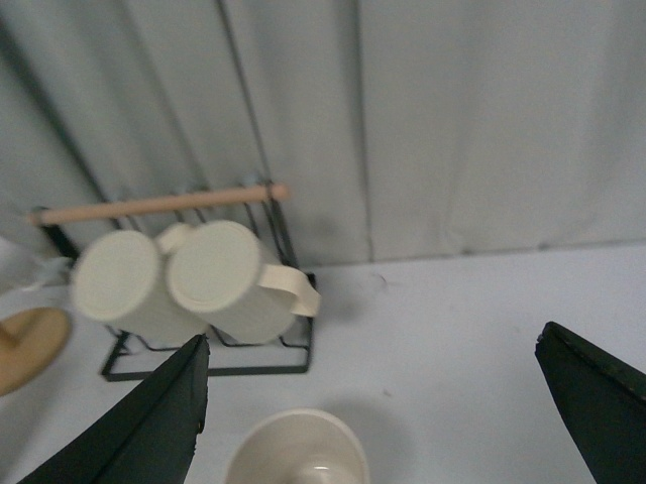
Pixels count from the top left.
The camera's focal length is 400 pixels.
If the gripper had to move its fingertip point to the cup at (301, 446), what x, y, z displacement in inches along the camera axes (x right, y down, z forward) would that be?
-1.0, 5.4, 8.6
